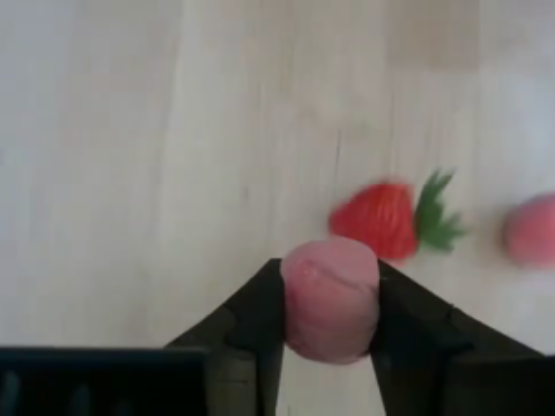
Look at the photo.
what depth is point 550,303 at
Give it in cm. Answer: 15.6cm
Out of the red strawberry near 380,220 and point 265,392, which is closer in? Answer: point 265,392
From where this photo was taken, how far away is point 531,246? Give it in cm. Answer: 14.8cm
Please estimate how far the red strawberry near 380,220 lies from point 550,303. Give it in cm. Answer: 9.1cm
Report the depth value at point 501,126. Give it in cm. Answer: 17.0cm
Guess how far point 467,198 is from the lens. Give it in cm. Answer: 16.1cm
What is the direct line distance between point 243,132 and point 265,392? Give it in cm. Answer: 10.5cm
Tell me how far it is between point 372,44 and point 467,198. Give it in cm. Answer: 8.1cm
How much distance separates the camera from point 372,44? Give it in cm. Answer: 17.0cm
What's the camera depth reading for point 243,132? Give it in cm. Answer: 15.5cm
